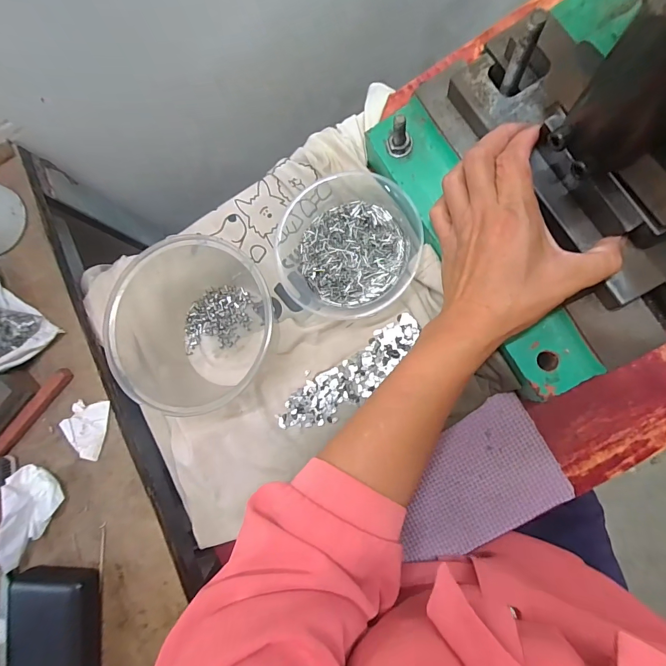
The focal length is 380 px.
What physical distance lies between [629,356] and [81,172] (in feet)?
1.919

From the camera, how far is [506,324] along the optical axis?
23.6 cm

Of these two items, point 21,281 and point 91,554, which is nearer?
point 91,554

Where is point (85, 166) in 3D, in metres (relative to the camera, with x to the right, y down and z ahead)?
(-0.300, -0.201, 0.461)

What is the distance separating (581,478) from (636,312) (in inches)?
5.98

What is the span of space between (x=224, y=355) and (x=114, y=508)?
0.167 meters

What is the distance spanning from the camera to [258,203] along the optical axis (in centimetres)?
38.6

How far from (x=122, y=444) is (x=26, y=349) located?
0.126 m

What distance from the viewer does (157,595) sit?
331 mm

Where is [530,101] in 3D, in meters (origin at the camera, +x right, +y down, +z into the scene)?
(0.138, -0.162, 0.267)

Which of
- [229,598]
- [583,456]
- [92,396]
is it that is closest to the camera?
[229,598]

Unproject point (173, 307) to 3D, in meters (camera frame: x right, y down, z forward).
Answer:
(-0.161, -0.026, 0.386)

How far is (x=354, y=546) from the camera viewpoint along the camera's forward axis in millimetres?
230

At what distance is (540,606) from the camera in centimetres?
25.7

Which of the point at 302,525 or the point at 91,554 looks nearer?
the point at 302,525

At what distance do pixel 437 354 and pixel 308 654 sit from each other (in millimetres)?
172

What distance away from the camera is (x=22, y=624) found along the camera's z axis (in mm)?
320

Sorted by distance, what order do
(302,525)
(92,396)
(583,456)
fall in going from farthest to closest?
(92,396)
(583,456)
(302,525)

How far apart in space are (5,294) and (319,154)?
338mm

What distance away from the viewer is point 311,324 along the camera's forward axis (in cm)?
35.9

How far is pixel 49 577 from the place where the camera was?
371 millimetres

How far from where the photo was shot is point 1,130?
37.7 cm

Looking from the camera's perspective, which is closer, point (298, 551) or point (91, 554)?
point (298, 551)
